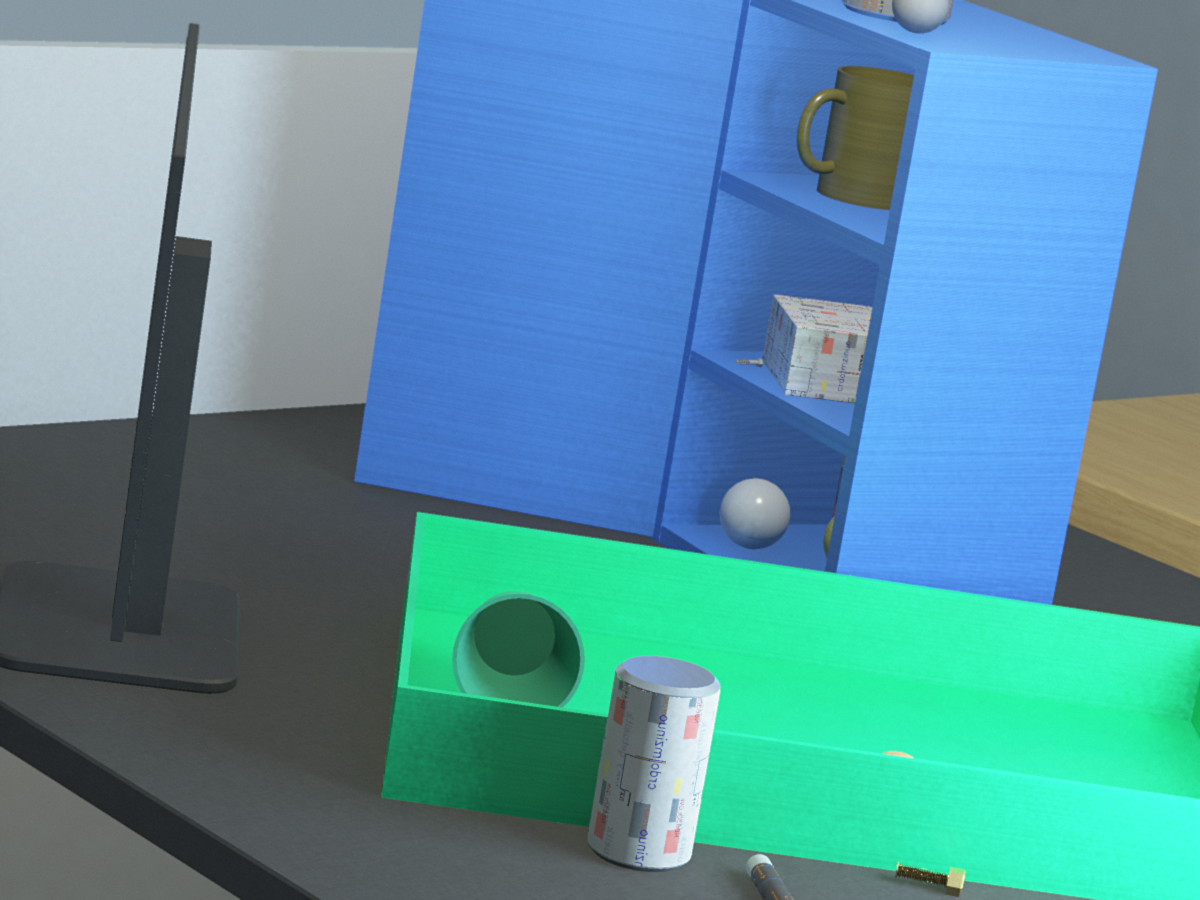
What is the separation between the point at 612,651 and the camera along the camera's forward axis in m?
2.719

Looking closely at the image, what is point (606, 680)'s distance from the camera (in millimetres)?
2652

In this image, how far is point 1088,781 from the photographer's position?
260.5 cm

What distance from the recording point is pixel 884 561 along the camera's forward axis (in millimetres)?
2821

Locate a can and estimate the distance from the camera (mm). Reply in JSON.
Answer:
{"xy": [653, 763], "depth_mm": 2288}

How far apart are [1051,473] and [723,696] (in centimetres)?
37.4

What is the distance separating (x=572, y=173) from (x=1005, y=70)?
398 mm

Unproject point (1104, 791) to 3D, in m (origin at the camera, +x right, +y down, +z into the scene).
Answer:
(0.322, 0.218, 2.370)

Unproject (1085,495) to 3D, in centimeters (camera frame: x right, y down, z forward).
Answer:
(51.7, 4.8, 395.9)

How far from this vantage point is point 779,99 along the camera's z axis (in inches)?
116.21

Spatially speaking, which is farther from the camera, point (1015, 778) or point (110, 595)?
point (110, 595)

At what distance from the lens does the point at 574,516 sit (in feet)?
9.953

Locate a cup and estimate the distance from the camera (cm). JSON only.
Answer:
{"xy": [519, 651], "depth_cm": 258.4}

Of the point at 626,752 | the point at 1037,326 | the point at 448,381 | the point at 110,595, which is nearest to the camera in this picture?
the point at 626,752

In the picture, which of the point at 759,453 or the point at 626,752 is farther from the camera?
the point at 759,453

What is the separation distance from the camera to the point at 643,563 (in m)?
2.737

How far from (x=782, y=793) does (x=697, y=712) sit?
11.4 centimetres

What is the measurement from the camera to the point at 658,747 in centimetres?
228.5

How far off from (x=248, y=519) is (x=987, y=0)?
4.344m
